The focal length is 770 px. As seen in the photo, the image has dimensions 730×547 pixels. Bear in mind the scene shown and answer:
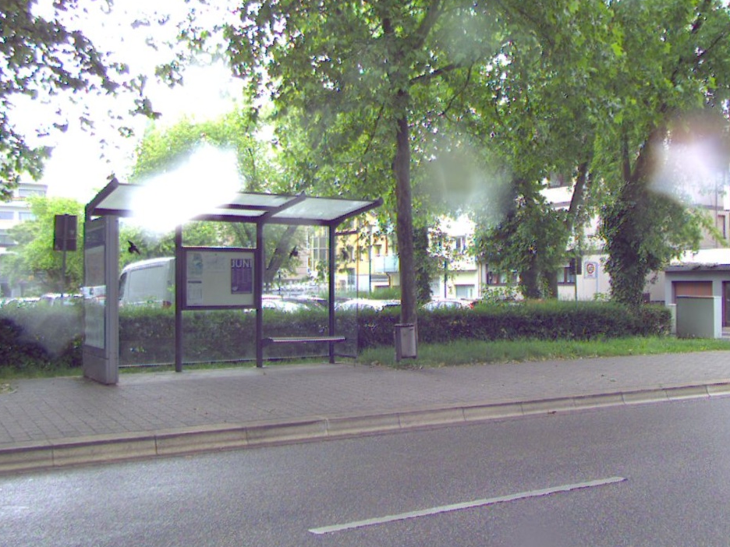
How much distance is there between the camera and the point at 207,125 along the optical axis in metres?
41.9

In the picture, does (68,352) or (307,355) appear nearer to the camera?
(68,352)

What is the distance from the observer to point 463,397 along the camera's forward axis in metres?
9.98

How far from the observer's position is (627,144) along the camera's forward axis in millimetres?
21505

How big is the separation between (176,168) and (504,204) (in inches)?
836

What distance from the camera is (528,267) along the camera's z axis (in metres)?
26.6

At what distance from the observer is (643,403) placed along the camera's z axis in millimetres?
10743

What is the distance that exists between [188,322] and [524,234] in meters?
13.5

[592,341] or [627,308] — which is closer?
[592,341]

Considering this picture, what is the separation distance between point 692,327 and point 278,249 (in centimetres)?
2918

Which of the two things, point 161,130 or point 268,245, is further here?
point 268,245

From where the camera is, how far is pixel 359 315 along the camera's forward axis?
56.5 feet

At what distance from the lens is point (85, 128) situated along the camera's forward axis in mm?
13622

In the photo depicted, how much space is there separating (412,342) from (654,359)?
4487 mm

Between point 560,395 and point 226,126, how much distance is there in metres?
31.4

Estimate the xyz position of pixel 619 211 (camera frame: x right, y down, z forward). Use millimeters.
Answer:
(6932, -1624, 21427)

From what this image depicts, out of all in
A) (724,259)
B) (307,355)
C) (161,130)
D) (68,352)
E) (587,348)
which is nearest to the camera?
(68,352)

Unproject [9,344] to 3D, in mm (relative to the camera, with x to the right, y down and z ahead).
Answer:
(-6149, 1190, 12963)

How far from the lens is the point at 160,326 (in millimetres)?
14597

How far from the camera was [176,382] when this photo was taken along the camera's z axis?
10563 millimetres

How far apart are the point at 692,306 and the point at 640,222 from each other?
8.81 feet

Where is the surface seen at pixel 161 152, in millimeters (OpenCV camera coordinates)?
(-11070, -6313, 41182)

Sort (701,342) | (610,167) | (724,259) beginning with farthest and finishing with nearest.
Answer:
(724,259), (610,167), (701,342)
